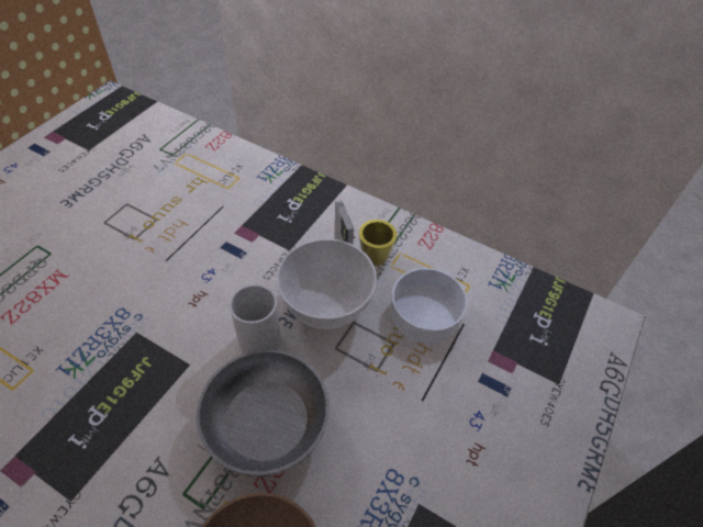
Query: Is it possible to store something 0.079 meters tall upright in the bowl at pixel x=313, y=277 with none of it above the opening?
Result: No
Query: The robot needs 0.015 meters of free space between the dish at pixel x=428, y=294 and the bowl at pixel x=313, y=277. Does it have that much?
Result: Yes
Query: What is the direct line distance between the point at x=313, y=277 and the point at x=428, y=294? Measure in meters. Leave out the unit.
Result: 0.145
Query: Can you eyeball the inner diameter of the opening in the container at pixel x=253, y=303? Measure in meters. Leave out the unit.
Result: 0.045
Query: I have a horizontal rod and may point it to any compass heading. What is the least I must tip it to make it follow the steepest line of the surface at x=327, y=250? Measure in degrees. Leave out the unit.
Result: 76
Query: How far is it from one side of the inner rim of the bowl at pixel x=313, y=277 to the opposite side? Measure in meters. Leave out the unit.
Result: 0.109
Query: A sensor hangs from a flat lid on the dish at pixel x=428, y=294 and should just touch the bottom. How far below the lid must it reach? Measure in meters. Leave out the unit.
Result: 0.028
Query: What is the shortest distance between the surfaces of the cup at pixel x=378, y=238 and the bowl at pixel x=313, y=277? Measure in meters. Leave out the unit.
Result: 0.022
